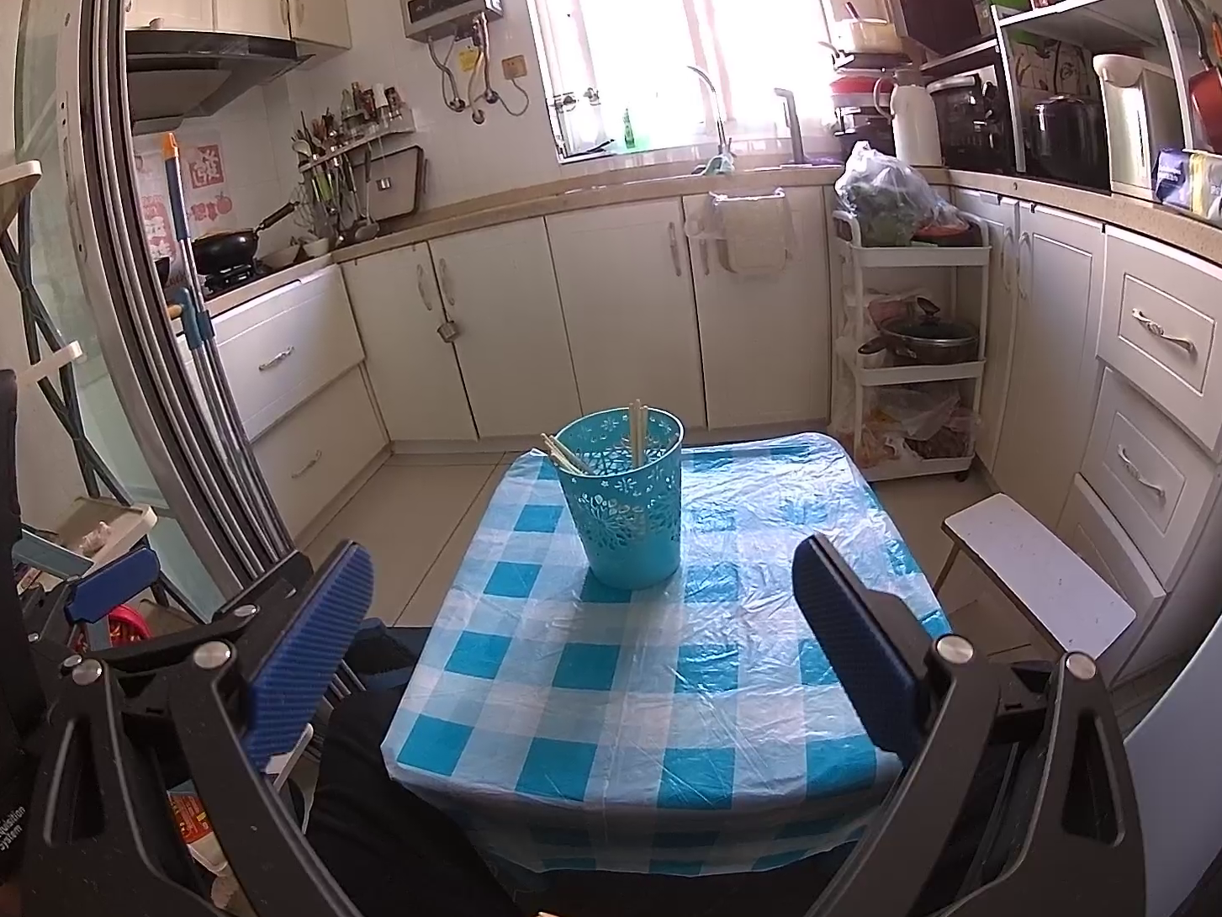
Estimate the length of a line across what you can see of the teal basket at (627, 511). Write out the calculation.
Real span ≈ 19.2 cm
Edges: (616, 587), (620, 409)
Span in the image = sqrt((620 - 616)^2 + (587 - 409)^2) = 178 px
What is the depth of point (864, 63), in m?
1.14
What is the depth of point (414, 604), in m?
1.14
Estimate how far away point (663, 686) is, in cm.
39.9
